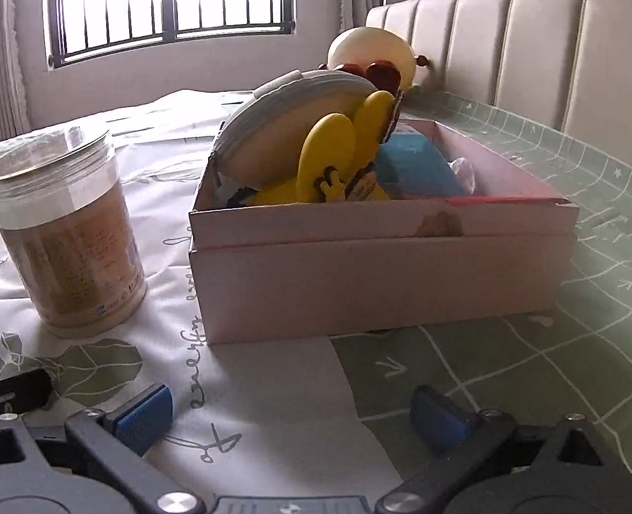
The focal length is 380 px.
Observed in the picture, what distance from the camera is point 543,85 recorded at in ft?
1.779

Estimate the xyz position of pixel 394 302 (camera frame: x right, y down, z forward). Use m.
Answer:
(0.037, 0.021, 0.176)

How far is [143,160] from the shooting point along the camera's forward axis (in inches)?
17.97

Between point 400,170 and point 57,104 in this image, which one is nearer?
point 400,170

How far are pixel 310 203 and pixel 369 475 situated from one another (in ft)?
0.336

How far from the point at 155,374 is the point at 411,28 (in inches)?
43.64

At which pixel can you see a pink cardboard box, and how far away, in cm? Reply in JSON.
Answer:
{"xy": [381, 282], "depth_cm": 16.9}

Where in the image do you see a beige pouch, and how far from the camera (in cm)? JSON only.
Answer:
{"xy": [286, 122], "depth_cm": 17.6}

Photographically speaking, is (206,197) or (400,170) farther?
(400,170)

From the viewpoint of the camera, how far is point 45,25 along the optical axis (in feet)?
4.709

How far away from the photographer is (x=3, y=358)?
0.153m

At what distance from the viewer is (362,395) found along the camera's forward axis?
14.9cm

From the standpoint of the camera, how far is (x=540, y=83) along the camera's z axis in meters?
0.548

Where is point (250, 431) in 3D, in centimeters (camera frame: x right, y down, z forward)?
(-2.4, 6.4, 13.0)

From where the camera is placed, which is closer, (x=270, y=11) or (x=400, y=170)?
(x=400, y=170)

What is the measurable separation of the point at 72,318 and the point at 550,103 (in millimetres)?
718

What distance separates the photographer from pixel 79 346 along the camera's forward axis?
0.166 meters

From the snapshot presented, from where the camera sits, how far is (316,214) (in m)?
0.148

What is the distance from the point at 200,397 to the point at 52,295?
9.7 centimetres

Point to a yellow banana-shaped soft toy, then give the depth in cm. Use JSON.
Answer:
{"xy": [336, 159], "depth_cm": 14.9}
